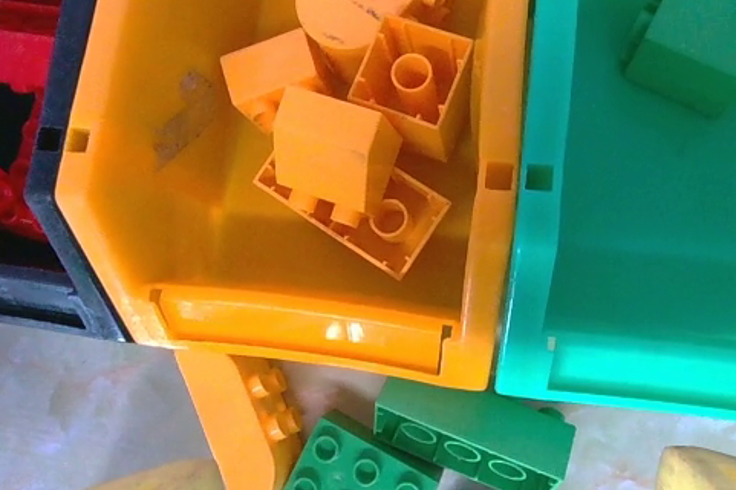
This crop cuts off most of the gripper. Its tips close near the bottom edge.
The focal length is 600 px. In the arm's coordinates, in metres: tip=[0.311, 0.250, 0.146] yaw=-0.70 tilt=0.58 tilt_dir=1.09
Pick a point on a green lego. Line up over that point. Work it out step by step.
Green lego: at (490, 438)
Spot straight below the gripper: (482, 403)
Error right in the picture ≈ 0.003 m
Error up in the picture ≈ -0.011 m
Picture right, in the arm's axes = (cos(yaw), sin(yaw)) = (cos(-0.70), sin(-0.70)) = (0.765, -0.644)
Picture up, in the arm's axes = (-sin(yaw), cos(yaw)) = (0.644, 0.765)
Move = error right · picture right + error up · picture up = 0.003 · (0.765, -0.644) + (-0.011) · (0.644, 0.765) = (-0.005, -0.010) m
New position = tip + move = (0.311, 0.250) + (-0.005, -0.010) = (0.306, 0.240) m
Distance to move = √((-0.005)² + (-0.010)²) = 0.011 m
Lined up before the move (within 0.02 m)? 0.011 < 0.02, so yes
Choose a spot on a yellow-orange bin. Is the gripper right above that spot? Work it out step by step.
Yellow-orange bin: at (204, 264)
Spot straight below the gripper: (482, 403)
Error right in the picture ≈ -0.103 m
Error up in the picture ≈ 0.049 m
Picture right, in the arm's axes = (cos(yaw), sin(yaw)) = (cos(-0.70), sin(-0.70)) = (0.765, -0.644)
Picture up, in the arm's axes = (-sin(yaw), cos(yaw)) = (0.644, 0.765)
Move = error right · picture right + error up · picture up = -0.103 · (0.765, -0.644) + 0.049 · (0.644, 0.765) = (-0.047, 0.104) m
New position = tip + move = (0.311, 0.250) + (-0.047, 0.104) = (0.264, 0.354) m
Distance to move = √((-0.047)² + 0.104²) = 0.114 m
Lined up (within 0.02 m)? 0.114 ≥ 0.02, so no
